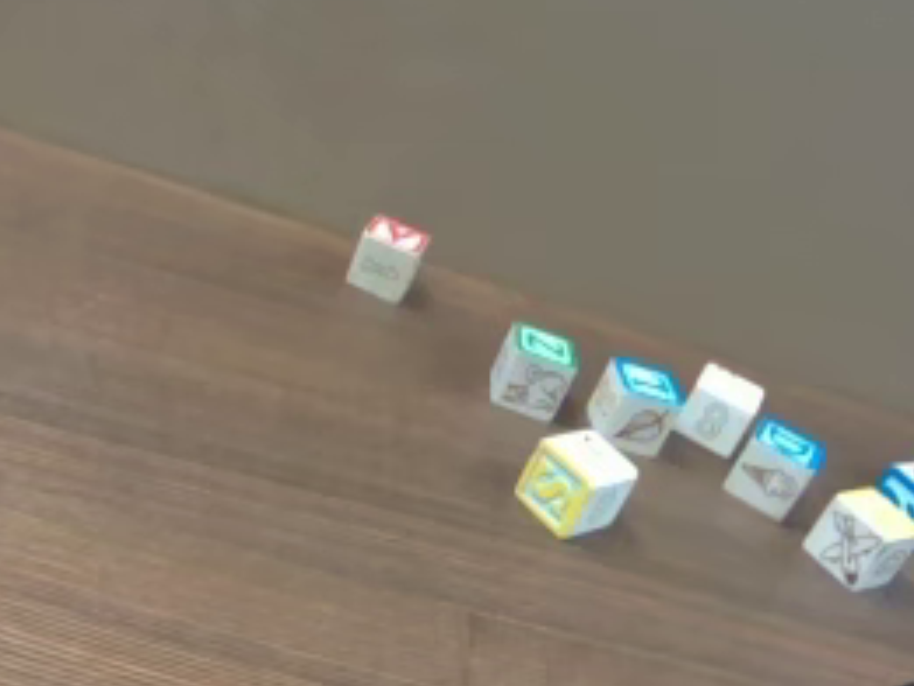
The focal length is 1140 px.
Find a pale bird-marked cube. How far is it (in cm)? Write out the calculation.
Pixel: (576, 484)
Edge pixels: (539, 444), (611, 516)
Span in pixels = √((611 − 539)² + (516 − 444)²) = 102 px
Real span ≈ 3.9 cm
Depth = focal length × real span / span in pixels = 1140 × 3.9 / 102 = 43.6 cm
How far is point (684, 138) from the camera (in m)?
0.593
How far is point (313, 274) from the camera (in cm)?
57.0
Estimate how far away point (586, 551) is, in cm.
44.0
